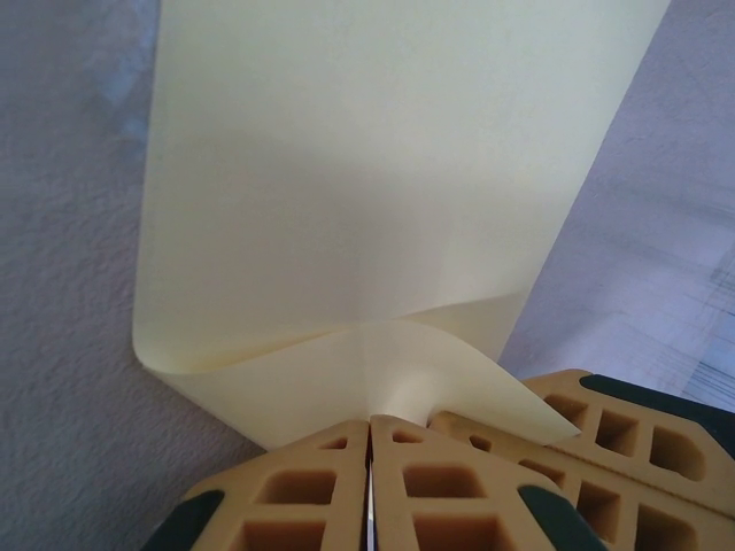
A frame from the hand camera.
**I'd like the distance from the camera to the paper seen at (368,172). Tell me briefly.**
Maybe 2.8 inches.

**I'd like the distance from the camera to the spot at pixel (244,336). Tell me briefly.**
Maybe 2.7 inches.

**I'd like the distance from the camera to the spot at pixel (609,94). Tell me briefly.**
Maybe 4.4 inches.

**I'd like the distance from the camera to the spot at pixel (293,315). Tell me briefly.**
Maybe 2.9 inches.

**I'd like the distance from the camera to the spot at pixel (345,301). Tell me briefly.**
Maybe 3.1 inches.

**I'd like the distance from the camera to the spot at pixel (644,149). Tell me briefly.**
Maybe 5.5 inches.

